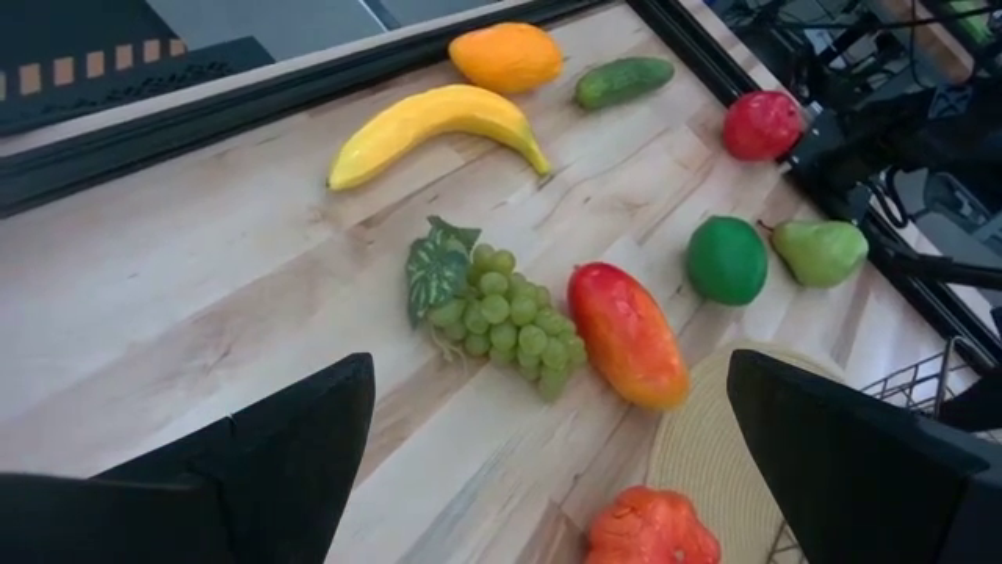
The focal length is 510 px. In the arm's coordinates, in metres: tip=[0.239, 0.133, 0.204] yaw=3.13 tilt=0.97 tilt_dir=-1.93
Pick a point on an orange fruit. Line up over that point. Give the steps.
Orange fruit: at (506, 55)
Spot straight below the gripper: (351, 506)
Offset right in the picture ≈ 0.066 m
Offset up in the picture ≈ 0.361 m
Picture right, in the arm's axes = (cos(yaw), sin(yaw)) = (cos(3.13), sin(3.13)) = (-1.000, 0.012)
Picture up, in the arm's axes = (-sin(yaw), cos(yaw)) = (-0.012, -1.000)
Move = offset right · picture right + offset up · picture up = 0.066 · (-1.000, 0.012) + 0.361 · (-0.012, -1.000) = (-0.070, -0.360) m
New position = tip + move = (0.239, 0.133) + (-0.070, -0.360) = (0.169, -0.227) m
Distance to move = √((-0.070)² + (-0.360)²) = 0.367 m
Lined up before the move (within 0.02 m)? 0.367 ≥ 0.02, so no
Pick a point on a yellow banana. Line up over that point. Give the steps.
Yellow banana: at (450, 108)
Spot straight below the gripper: (351, 506)
Offset right in the picture ≈ 0.024 m
Offset up in the picture ≈ 0.284 m
Picture right, in the arm's axes = (cos(yaw), sin(yaw)) = (cos(3.13), sin(3.13)) = (-1.000, 0.012)
Picture up, in the arm's axes = (-sin(yaw), cos(yaw)) = (-0.012, -1.000)
Move = offset right · picture right + offset up · picture up = 0.024 · (-1.000, 0.012) + 0.284 · (-0.012, -1.000) = (-0.027, -0.284) m
New position = tip + move = (0.239, 0.133) + (-0.027, -0.284) = (0.212, -0.151) m
Distance to move = √((-0.027)² + (-0.284)²) = 0.285 m
Lined up before the move (within 0.02 m)? 0.285 ≥ 0.02, so no
